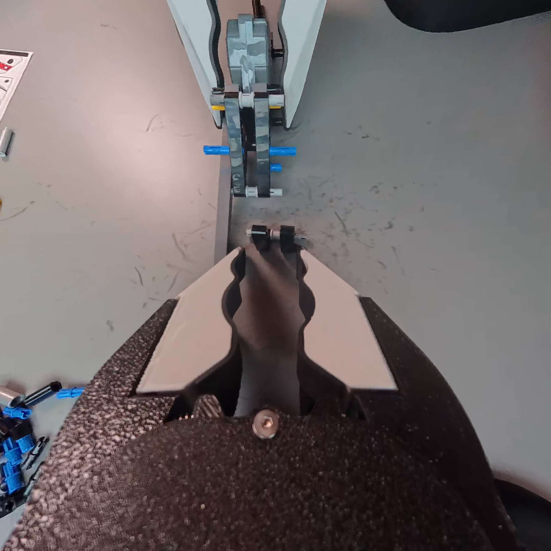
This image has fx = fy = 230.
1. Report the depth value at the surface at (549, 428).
approx. 12.5 cm
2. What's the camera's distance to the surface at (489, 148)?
approx. 16.5 cm
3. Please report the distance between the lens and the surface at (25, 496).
approx. 12.6 cm
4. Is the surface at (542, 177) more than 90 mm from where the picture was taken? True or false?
true
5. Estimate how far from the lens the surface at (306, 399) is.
approx. 13.4 cm
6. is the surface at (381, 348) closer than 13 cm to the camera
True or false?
true
